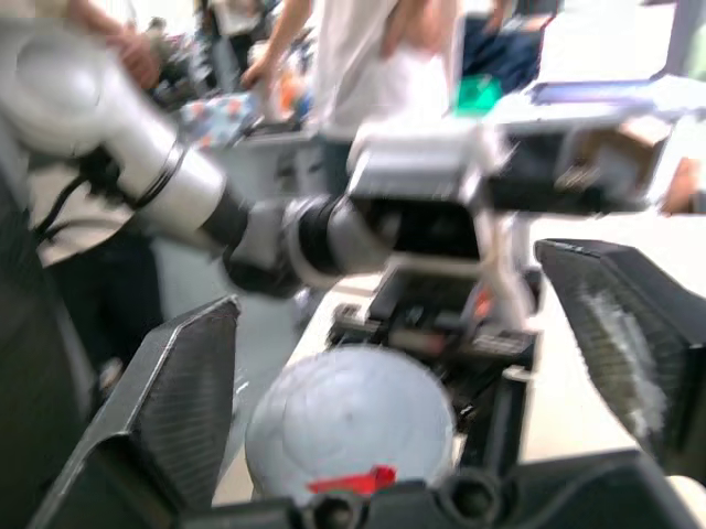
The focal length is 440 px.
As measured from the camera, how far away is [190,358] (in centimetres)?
7.9

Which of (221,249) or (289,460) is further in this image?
(221,249)

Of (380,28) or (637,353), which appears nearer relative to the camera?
(637,353)

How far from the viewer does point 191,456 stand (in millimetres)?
73

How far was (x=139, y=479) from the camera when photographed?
65 mm

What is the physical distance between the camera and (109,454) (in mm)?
61

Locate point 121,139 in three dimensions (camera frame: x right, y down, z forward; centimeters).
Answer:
(-13.1, -7.3, 25.1)

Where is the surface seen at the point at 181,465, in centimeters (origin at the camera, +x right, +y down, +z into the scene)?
(-2.7, 3.3, 7.1)

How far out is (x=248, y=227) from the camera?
0.331 meters

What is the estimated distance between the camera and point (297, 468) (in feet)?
0.306

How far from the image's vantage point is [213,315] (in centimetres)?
9.3

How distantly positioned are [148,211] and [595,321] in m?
0.275

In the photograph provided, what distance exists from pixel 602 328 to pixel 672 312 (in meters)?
0.014

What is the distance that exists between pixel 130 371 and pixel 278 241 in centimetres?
25.0

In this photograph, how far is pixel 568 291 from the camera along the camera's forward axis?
88 millimetres

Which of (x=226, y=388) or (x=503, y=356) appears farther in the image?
(x=503, y=356)

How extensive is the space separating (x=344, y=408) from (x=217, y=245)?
9.77 inches

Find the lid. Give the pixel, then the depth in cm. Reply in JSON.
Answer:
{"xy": [348, 423], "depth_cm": 10.0}
